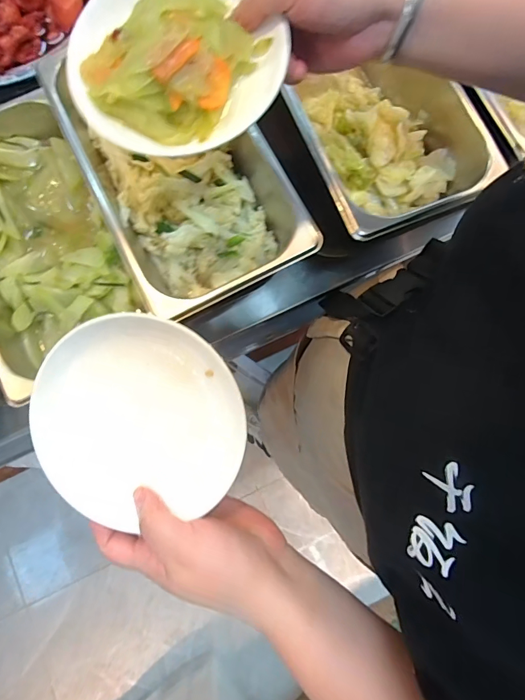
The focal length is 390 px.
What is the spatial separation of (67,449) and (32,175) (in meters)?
0.36

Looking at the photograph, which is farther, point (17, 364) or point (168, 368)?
point (17, 364)

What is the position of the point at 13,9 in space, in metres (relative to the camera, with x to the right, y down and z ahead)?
(-0.334, -0.456, 0.458)

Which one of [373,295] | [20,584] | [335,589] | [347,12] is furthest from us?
[20,584]

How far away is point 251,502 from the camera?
1.28 m

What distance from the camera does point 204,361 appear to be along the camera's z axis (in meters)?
0.25

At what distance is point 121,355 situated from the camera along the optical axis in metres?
0.25

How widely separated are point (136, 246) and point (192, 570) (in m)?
0.31

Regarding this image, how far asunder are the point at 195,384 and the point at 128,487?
8.9 centimetres

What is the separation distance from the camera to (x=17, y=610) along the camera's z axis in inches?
44.82

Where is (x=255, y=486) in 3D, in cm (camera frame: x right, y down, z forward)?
(-3.3, 42.4, 128.1)

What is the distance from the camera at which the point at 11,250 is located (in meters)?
0.41

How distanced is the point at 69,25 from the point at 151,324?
0.52 metres

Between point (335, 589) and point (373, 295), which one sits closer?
point (335, 589)

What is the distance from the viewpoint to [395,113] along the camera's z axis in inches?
16.94

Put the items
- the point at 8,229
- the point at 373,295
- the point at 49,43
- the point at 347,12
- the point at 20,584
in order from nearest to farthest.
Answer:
the point at 347,12
the point at 373,295
the point at 8,229
the point at 49,43
the point at 20,584

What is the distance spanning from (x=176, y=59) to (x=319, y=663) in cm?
37.5

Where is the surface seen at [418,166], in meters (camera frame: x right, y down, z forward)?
(0.168, -0.205, 0.440)

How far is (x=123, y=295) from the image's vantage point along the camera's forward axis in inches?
16.45

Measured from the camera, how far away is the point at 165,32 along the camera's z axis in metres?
0.22

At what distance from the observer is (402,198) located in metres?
0.44

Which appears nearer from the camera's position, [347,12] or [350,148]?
[347,12]

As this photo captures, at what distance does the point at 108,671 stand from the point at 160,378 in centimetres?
133.3
